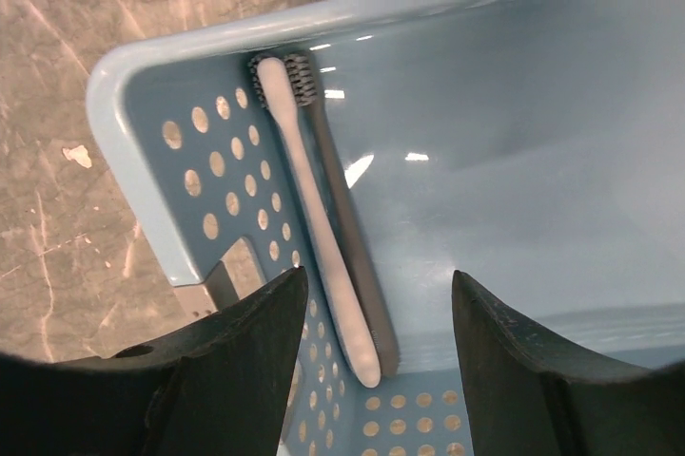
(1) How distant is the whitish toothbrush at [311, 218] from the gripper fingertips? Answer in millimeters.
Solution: roughly 51 millimetres
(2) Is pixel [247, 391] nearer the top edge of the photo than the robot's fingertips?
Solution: No.
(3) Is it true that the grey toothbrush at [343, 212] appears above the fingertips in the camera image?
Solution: Yes.
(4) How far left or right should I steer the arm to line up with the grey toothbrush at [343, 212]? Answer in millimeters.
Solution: Looks like 19 millimetres left.
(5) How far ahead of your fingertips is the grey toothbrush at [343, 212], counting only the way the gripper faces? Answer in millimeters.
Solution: 48 millimetres more.
